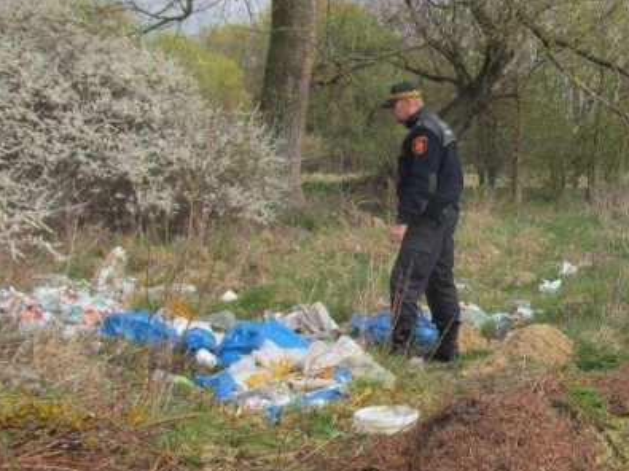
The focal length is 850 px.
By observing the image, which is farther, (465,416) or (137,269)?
(137,269)

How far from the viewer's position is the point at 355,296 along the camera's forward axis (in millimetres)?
7571

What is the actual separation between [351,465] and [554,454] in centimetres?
89

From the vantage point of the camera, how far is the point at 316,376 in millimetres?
5397

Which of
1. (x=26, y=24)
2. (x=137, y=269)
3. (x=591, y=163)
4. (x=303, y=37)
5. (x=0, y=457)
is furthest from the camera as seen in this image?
(x=591, y=163)

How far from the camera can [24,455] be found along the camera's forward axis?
3.50 metres

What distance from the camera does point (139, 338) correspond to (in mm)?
5756

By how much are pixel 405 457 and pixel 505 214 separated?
12856 millimetres

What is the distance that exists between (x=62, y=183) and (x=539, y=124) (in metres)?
13.9

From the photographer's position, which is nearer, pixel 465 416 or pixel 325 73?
pixel 465 416

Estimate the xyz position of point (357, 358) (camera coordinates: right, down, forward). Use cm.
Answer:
(28, 81, 556)

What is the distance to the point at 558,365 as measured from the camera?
18.5 ft

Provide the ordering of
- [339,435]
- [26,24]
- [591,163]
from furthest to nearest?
[591,163], [26,24], [339,435]

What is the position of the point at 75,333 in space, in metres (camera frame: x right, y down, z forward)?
(-1.54, 0.63, 5.65)

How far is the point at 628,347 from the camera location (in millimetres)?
6164

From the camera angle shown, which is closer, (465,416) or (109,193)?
(465,416)

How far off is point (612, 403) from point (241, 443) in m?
1.85

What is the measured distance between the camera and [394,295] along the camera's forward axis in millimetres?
6129

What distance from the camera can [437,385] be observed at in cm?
545

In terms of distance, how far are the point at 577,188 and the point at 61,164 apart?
16.1m

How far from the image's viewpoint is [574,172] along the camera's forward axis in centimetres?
2225

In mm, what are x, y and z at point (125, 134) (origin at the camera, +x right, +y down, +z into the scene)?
(-2326, -1249, 10663)

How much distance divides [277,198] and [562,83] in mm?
10111
